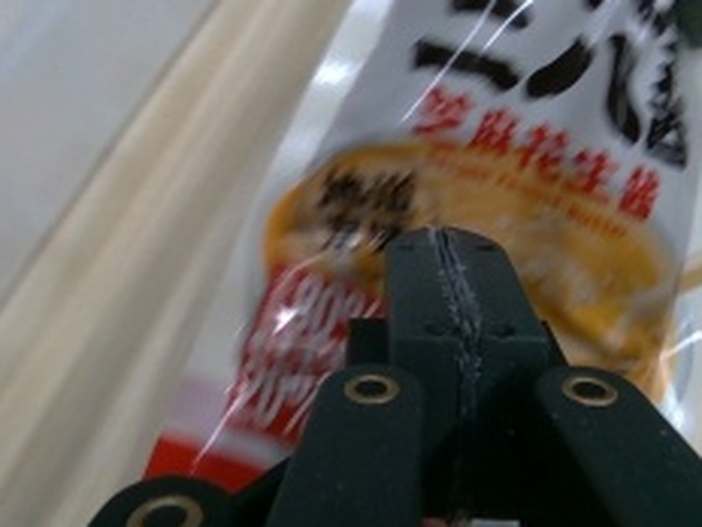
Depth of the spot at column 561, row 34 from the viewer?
about 0.096 m
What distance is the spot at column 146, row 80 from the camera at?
about 0.151 m
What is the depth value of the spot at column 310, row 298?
about 0.096 m
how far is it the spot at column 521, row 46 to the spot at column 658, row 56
about 0.033 m
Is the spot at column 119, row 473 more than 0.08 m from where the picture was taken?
yes
